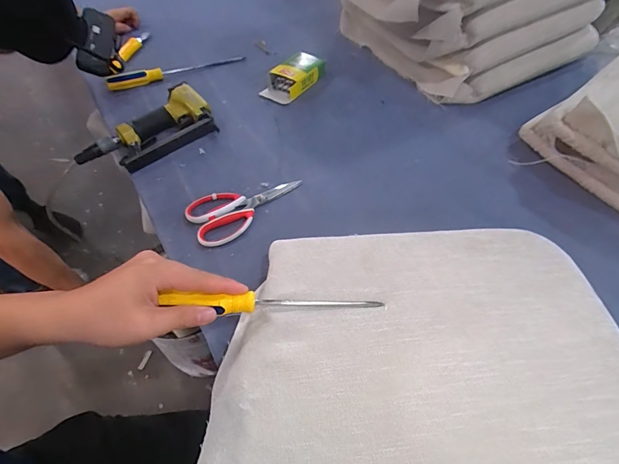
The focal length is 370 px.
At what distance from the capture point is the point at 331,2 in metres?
1.04

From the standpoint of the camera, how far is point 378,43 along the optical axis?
87.8 centimetres

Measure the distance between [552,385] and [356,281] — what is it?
0.725 feet

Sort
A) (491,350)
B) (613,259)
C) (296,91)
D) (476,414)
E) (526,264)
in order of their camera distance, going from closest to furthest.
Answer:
1. (476,414)
2. (491,350)
3. (526,264)
4. (613,259)
5. (296,91)

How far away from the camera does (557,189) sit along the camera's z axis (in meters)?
0.64

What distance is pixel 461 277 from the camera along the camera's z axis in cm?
44.2

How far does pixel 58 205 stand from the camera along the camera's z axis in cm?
172.7

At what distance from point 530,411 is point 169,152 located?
2.194 ft

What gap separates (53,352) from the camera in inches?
49.27

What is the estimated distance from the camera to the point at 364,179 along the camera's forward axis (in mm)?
637

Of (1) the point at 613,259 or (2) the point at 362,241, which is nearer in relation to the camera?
(2) the point at 362,241

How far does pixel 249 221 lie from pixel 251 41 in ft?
2.16

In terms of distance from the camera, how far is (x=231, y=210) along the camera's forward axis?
0.59 metres

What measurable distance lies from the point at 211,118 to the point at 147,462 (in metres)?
0.57

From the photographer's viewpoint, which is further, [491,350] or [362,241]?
[362,241]

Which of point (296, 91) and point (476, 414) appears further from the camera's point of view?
point (296, 91)

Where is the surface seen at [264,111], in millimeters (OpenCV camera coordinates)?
(-95, -254, 775)

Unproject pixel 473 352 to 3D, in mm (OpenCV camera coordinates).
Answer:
(172, 126, 384)

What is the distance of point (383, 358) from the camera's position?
0.38 metres

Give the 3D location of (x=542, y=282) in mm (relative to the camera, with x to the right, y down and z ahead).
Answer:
(280, 60, 439)

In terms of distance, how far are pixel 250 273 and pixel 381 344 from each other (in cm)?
23.2

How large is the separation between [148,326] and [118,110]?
2.356 feet

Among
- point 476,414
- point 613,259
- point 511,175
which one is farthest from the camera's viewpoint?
point 511,175
